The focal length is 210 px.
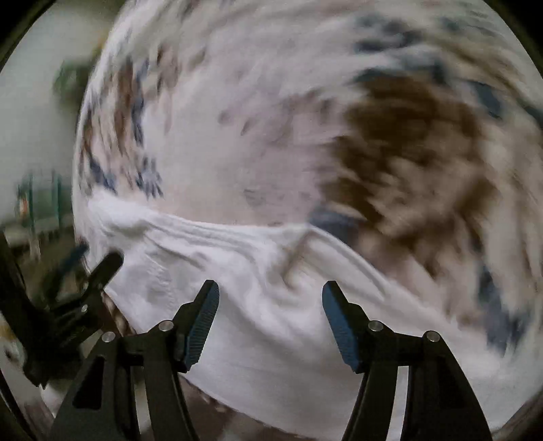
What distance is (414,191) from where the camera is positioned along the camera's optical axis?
159 millimetres

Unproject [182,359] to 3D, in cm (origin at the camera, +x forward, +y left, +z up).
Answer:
(6.3, 3.3, -4.9)

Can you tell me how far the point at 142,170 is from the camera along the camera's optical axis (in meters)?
0.302

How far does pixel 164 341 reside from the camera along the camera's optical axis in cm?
6.7

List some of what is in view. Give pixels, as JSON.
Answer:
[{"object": "bedspread", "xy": [272, 119]}, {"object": "pants", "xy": [272, 271]}]

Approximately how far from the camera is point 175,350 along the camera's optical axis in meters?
0.066

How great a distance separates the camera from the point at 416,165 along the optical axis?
15.3 centimetres

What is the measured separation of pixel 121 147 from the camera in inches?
12.64

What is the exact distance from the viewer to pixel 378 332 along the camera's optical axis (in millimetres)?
71

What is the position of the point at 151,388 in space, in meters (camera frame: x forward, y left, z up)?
(0.043, 0.038, -0.050)

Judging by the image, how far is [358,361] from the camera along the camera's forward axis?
6.2 cm
